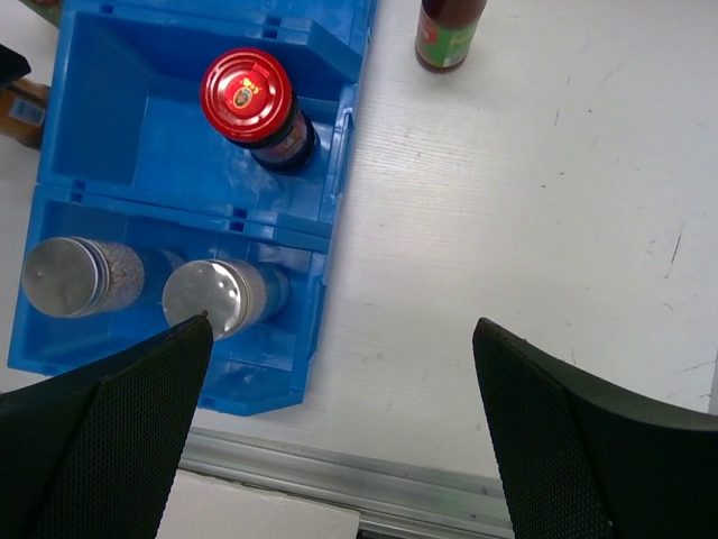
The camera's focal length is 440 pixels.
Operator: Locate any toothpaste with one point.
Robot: I don't see the toothpaste anywhere in the frame.
Operator: Please determine how far apart the point at (443, 224) and the bin at pixel (325, 241) are. Reply in plain English.
Robot: The point at (443, 224) and the bin at pixel (325, 241) sit about 12.8 centimeters from each other.
